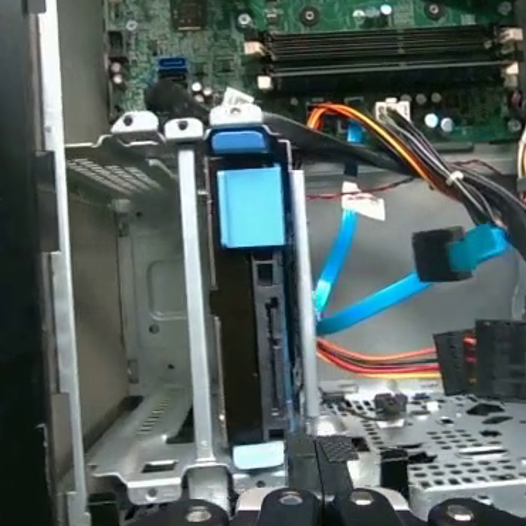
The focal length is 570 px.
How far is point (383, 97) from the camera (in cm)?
32.5
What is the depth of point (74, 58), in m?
0.27
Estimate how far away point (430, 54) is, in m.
0.33
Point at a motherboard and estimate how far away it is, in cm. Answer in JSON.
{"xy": [298, 3], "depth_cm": 33.4}
